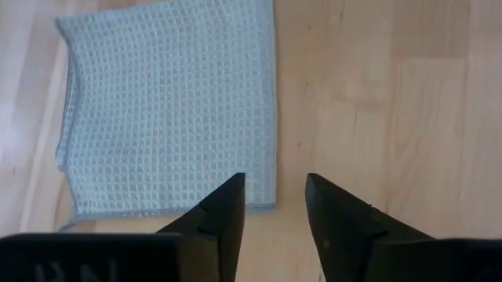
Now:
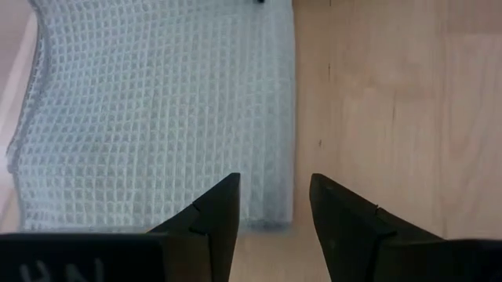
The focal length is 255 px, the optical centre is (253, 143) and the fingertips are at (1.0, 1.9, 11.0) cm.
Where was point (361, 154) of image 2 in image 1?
[330, 152]
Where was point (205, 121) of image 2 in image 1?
[208, 128]
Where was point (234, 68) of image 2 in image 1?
[228, 85]
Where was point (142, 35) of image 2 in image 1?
[152, 57]
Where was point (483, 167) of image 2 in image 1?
[418, 162]
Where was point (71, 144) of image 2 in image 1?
[107, 148]
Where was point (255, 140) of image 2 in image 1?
[246, 144]
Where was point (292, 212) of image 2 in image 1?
[276, 195]
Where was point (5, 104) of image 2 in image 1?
[47, 118]
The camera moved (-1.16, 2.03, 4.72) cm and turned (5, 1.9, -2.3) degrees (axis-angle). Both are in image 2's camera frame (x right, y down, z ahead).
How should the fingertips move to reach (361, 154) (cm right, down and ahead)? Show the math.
In image 1: (330, 152)
Lens distortion: small
Without the rotation = (330, 152) rotated by (-5, -1.9, 2.3) degrees = (321, 177)
Shift in x = 321 - 361 = -40 px
Pixels from centre = 321 - 253 = 68 px
Depth = (focal length * move right - pixels from centre * move ahead) / shift = (255 * (-1.16) - 68 * 4.72) / (-40) = (-295.8 - 320.96) / (-40) = -616.76 / (-40) = 15.4 cm
Right of the camera = (x - centre x) * depth / focal length = (361 - 253) * 15.4 / 255 = 6.5 cm
Down from the camera = (y - centre y) * depth / focal length = (154 - 143) * 15.4 / 255 = 0.7 cm
Offset = (right, down, depth) - fingertips = (6.5, 0.7, 15.4) - (1.0, 1.9, 11.0) = (5.5, -1.2, 4.4) cm
Between the fingers? no
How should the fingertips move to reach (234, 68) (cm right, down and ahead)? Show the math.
In image 1: (228, 85)
Lens distortion: small
Without the rotation = (228, 85) rotated by (-5, -1.9, 2.3) degrees = (222, 107)
Shift in y = 107 - 68 = 39 px
Pixels from centre = 107 - 143 = -36 px
Depth = (focal length * move down - pixels from centre * move ahead) / shift = (255 * 2.03 - (-36) * 4.72) / 39 = (517.65 - (-169.92)) / 39 = 687.57 / 39 = 17.6 cm
Right of the camera = (x - centre x) * depth / focal length = (234 - 253) * 17.6 / 255 = -1.3 cm
Down from the camera = (y - centre y) * depth / focal length = (68 - 143) * 17.6 / 255 = -5.2 cm
Offset = (right, down, depth) - fingertips = (-1.3, -5.2, 17.6) - (1.0, 1.9, 11.0) = (-2.3, -7.1, 6.6) cm
Between the fingers? no
